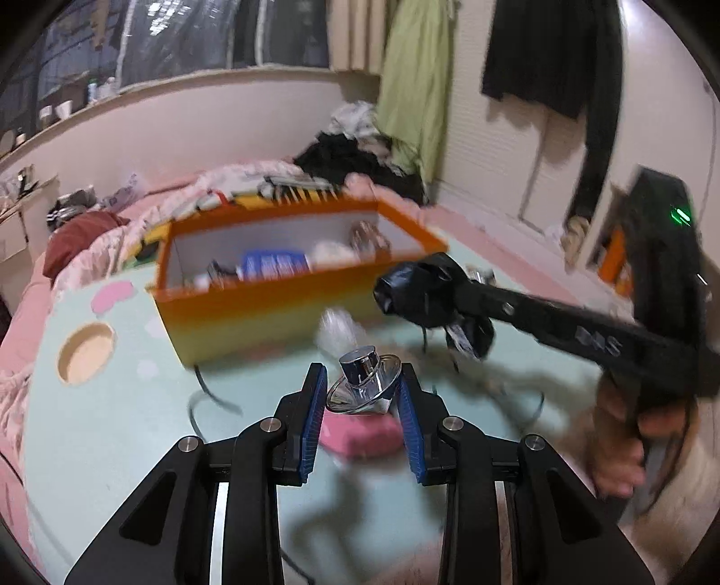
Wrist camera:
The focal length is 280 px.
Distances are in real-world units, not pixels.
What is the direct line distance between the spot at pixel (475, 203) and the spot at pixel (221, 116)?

1.244 metres or so.

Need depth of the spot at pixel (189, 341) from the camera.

The camera is 0.171 metres from the spot at pixel (189, 341).

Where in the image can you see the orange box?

(288, 302)

